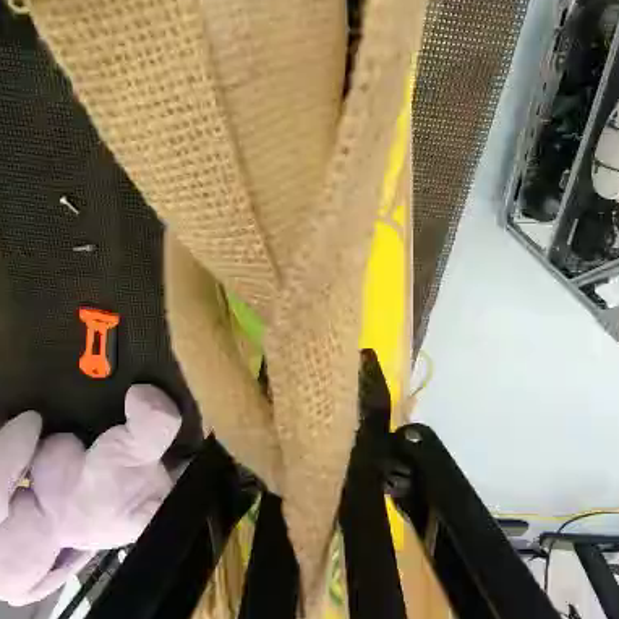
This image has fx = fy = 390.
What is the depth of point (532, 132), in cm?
89.6
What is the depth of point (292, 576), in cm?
8.7
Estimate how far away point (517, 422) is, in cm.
144.9
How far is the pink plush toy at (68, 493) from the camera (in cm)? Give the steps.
True size: about 20.3 cm
Edge pixels: (20, 415), (103, 549)
Apparent size = sqrt((103 - 20)^2 + (549 - 415)^2) = 158 px
Depth = focal length * true size / apparent size = 390 * 20.3 / 158 = 50.1 cm
